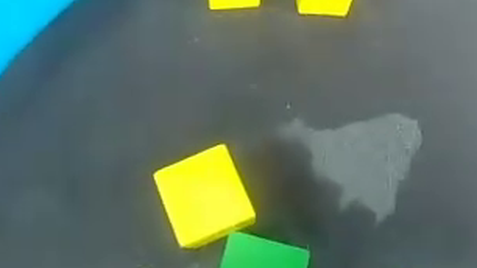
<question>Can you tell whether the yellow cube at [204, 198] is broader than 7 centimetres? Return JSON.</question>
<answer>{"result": false}</answer>
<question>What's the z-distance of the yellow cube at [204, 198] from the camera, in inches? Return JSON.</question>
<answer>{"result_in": 4.5}</answer>
